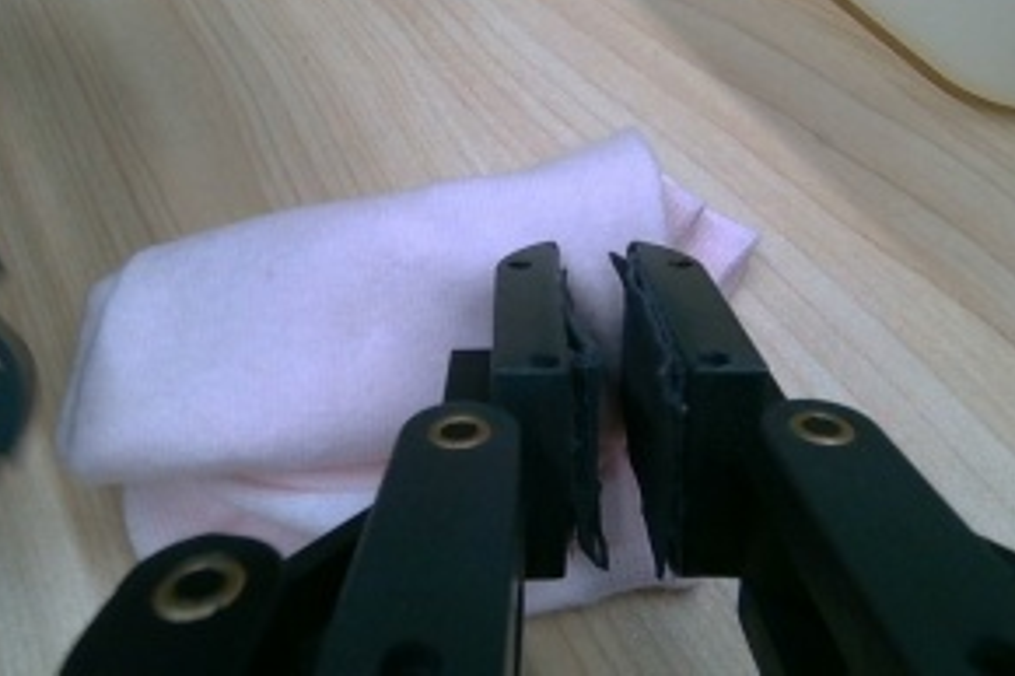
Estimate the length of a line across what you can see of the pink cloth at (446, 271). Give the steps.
Real size ≈ 8.0 cm
Endpoints: (80, 479), (649, 156)
Size in the image = sqrt((649 - 80)^2 + (479 - 156)^2) = 654 px
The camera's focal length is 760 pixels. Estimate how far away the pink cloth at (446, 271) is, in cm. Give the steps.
Distance = focal length * real size / size in the image = 760 * 8.0 / 654 = 9.3 cm
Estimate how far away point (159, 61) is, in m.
0.166
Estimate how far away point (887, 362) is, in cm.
13.1
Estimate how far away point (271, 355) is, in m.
0.088
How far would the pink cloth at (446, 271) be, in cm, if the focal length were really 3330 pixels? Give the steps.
Distance = focal length * real size / size in the image = 3330 * 8.0 / 654 = 40.7 cm
